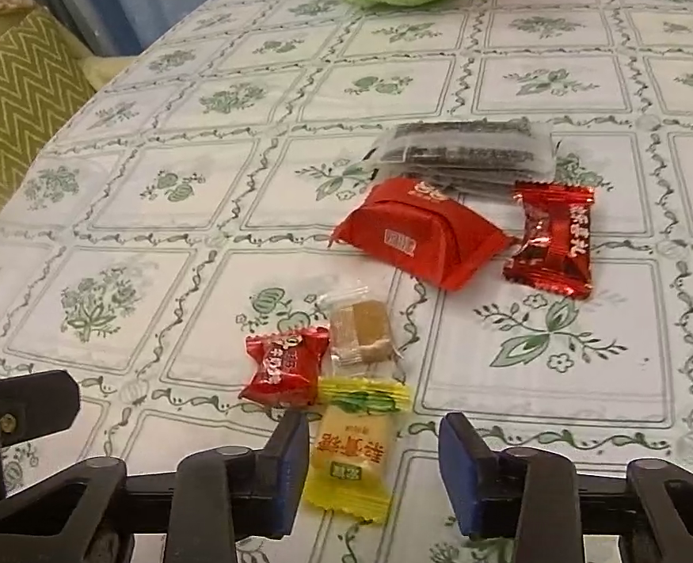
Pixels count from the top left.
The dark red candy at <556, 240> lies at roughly 8 inches from the camera.
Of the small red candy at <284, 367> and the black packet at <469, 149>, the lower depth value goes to the small red candy.
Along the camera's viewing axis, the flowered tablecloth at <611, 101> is 11 inches out.
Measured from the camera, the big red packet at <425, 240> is 9 inches away.
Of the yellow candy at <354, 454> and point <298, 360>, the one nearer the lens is the yellow candy at <354, 454>.
